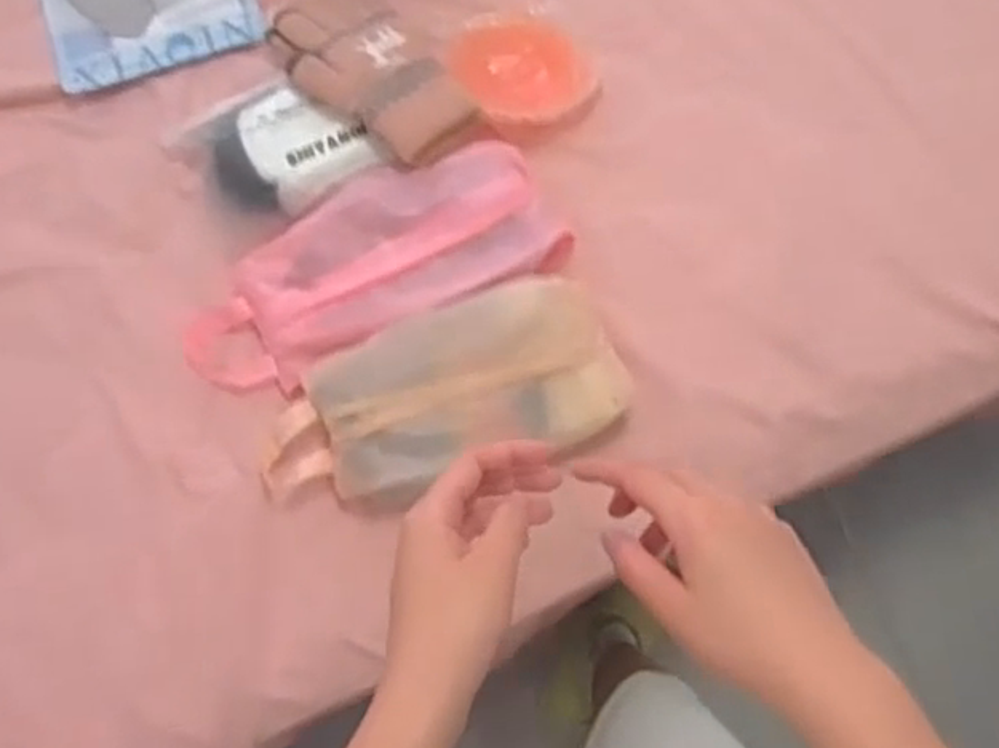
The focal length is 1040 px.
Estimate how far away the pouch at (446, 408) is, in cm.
78.1
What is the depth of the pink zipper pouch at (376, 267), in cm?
82.9
